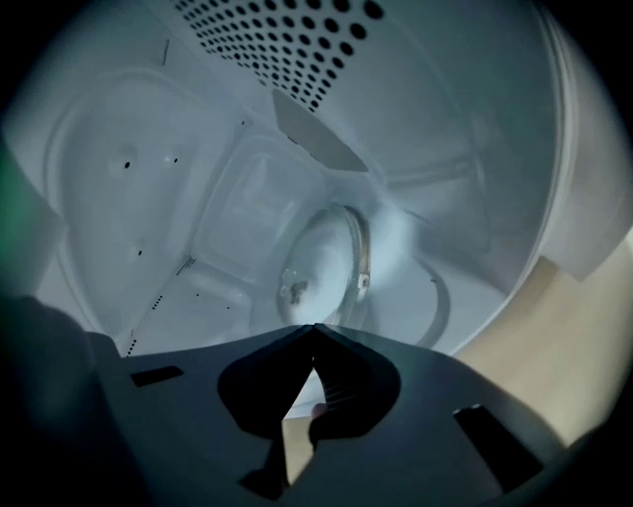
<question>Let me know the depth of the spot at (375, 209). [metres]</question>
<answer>0.136 metres</answer>
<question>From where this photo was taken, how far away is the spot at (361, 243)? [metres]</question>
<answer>0.141 metres</answer>
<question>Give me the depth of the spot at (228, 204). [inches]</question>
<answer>9.4 inches</answer>
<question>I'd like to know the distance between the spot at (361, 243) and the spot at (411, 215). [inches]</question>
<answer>2.2 inches</answer>
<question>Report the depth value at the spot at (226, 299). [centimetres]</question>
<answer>27.8 centimetres</answer>
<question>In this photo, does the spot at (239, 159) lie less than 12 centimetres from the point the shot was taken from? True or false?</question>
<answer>False</answer>
